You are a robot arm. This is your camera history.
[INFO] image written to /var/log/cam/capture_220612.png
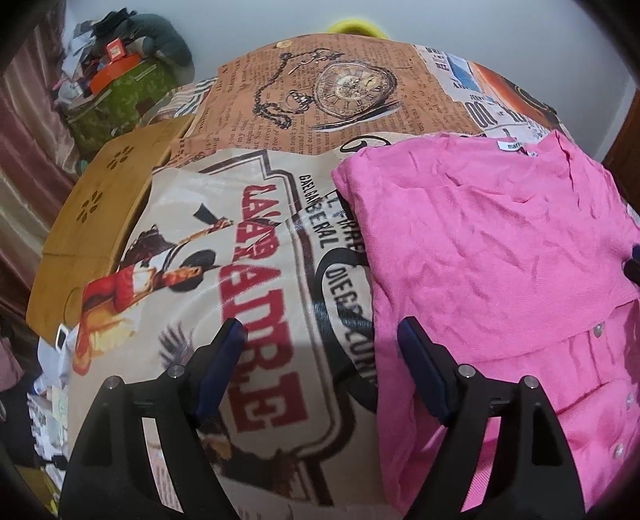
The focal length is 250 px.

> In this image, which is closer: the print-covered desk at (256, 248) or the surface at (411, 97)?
The print-covered desk at (256, 248).
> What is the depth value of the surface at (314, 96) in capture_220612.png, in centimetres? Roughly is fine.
32 cm.
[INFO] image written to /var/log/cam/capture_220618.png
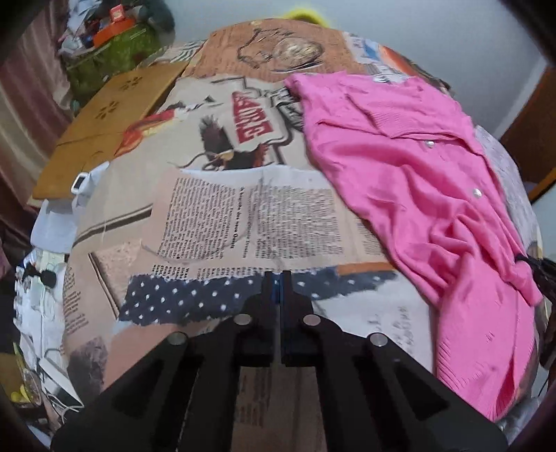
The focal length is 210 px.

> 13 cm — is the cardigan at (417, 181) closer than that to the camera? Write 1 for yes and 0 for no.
0
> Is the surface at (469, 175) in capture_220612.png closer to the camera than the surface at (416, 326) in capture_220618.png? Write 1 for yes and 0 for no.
0
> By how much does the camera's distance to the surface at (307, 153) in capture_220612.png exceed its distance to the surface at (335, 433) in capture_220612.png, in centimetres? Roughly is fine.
19 cm.
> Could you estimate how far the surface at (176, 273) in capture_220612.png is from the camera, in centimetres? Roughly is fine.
16 cm.
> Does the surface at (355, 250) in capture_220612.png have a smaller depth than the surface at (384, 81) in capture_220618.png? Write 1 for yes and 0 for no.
1
